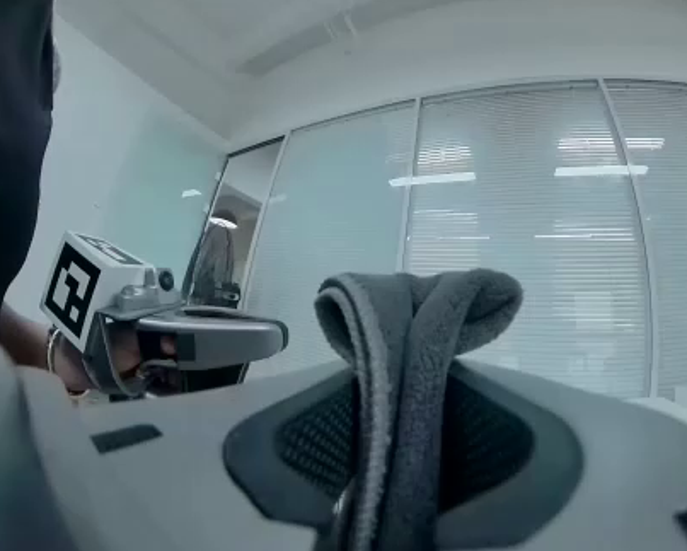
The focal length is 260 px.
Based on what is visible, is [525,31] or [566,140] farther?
[525,31]

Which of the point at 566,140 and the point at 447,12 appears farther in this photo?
the point at 447,12

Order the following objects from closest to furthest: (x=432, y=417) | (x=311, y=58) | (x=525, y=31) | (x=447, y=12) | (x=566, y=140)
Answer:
1. (x=432, y=417)
2. (x=566, y=140)
3. (x=525, y=31)
4. (x=447, y=12)
5. (x=311, y=58)

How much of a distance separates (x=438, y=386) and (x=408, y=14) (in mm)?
2535

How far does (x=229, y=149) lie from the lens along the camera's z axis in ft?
7.801

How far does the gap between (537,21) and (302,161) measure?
1861 mm

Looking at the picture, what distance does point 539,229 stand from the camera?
0.811 metres

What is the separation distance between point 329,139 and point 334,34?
3.908ft

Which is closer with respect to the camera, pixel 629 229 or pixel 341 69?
pixel 629 229

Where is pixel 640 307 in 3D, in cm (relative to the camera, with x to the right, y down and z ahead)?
(102.5, 17.0, 54.7)

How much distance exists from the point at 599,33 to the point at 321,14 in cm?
211.6

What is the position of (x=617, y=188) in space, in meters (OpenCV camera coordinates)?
(1.073, -0.314, 0.616)

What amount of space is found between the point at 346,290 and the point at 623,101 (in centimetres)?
157.6

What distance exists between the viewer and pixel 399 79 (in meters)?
1.341

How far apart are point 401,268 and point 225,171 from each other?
218.0cm

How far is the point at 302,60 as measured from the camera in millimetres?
2070

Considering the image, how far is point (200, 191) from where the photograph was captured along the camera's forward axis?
2289 millimetres

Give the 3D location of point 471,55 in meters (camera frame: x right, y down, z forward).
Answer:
(0.710, -1.324, 1.074)

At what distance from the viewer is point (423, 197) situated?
3.679 feet

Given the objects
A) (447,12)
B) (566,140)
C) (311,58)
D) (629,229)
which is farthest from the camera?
(311,58)

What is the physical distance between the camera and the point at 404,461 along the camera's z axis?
0.258 feet

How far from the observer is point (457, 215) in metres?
1.018

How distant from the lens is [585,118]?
703 millimetres
